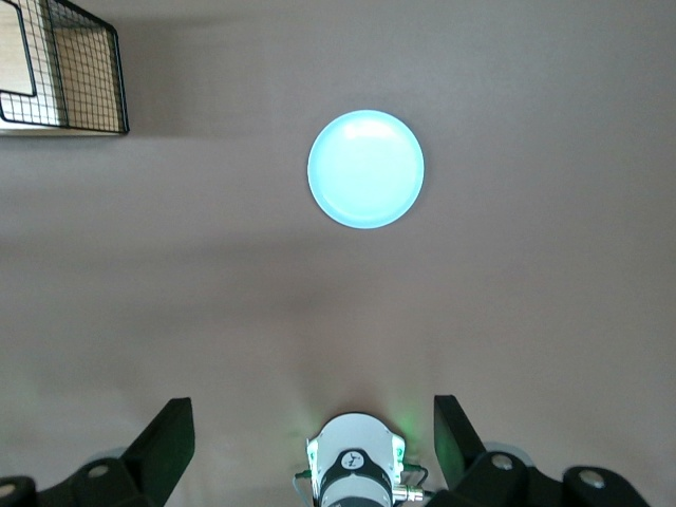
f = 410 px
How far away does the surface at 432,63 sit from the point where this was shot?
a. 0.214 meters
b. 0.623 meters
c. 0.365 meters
b. 0.623 meters
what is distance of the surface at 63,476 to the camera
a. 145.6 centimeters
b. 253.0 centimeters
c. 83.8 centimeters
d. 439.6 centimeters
c. 83.8 centimeters
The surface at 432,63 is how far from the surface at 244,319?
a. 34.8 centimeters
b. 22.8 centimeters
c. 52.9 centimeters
c. 52.9 centimeters
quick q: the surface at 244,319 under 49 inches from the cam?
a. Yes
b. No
a. Yes
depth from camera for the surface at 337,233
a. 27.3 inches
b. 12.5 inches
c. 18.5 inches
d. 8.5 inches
a. 27.3 inches
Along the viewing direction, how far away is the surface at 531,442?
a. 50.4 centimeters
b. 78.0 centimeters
b. 78.0 centimeters
